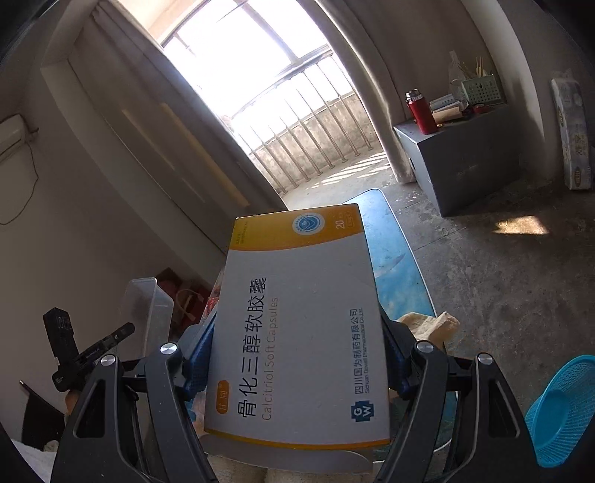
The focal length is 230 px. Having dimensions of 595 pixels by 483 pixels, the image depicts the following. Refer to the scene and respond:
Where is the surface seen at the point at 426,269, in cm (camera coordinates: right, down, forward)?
(54.7, 10.0, 84.9)

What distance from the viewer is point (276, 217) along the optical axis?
12.2cm

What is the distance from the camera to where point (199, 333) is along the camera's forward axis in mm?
88

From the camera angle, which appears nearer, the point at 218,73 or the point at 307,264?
the point at 307,264

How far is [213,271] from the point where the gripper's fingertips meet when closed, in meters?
1.51

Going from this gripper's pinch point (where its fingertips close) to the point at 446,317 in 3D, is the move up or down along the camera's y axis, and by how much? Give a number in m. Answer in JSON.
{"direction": "down", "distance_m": 0.052}

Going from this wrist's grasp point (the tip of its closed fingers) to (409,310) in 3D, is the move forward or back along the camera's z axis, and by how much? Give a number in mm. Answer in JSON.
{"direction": "forward", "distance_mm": 165}

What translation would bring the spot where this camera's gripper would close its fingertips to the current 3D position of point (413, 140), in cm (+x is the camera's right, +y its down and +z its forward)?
(48.7, -47.4, 66.6)

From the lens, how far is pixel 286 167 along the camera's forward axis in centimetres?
243.2

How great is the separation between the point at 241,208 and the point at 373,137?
153.2 cm

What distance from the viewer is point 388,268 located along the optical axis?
1.225 ft

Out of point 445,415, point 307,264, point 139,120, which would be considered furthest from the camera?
point 139,120

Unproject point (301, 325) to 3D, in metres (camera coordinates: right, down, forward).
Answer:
(0.002, 0.032, 0.089)

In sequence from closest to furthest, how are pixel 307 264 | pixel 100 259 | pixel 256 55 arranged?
pixel 307 264
pixel 100 259
pixel 256 55

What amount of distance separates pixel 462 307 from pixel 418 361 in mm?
809

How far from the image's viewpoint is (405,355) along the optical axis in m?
0.07

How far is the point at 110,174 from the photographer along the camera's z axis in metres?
1.02

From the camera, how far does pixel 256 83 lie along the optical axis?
1.78 m

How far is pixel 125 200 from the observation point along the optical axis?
1093mm

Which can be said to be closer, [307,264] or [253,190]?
[307,264]

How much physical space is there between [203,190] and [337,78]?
1539 mm

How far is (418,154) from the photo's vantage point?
0.82 m

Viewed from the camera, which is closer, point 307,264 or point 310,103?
point 307,264

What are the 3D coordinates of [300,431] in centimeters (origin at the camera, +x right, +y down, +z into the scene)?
(0.2, 6.5, 6.2)

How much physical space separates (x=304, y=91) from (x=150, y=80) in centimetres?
140.2

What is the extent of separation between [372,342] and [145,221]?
1475 mm

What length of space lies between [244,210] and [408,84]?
1211 millimetres
